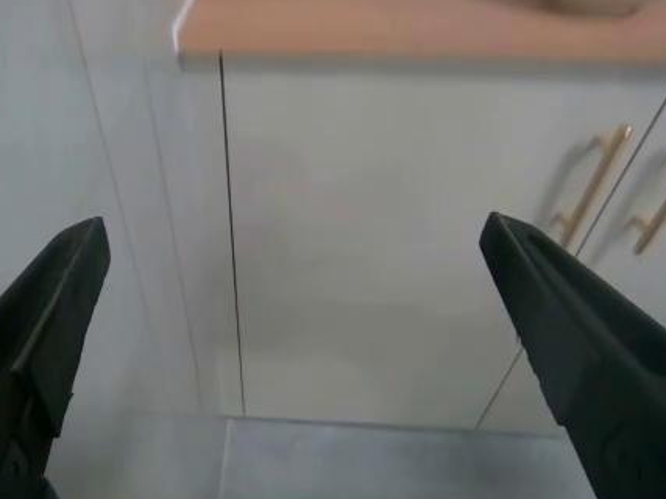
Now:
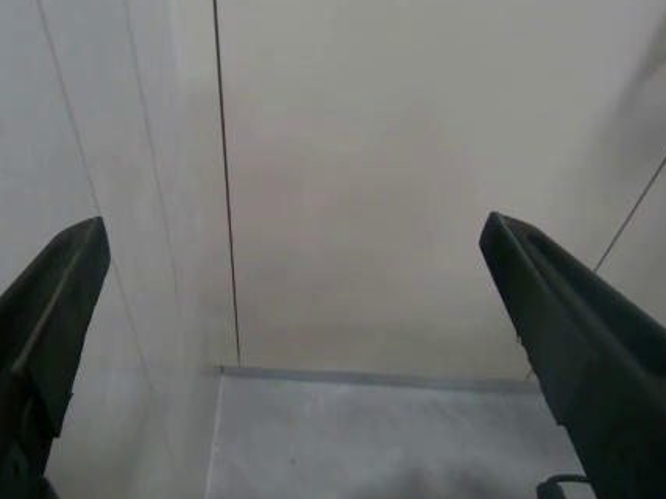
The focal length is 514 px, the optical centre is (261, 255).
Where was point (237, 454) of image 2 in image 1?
[242, 488]
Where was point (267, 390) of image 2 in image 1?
[266, 433]
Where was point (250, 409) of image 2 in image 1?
[252, 450]
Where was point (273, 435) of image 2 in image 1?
[271, 472]
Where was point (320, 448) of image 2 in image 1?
[309, 483]
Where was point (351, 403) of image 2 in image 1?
[335, 444]
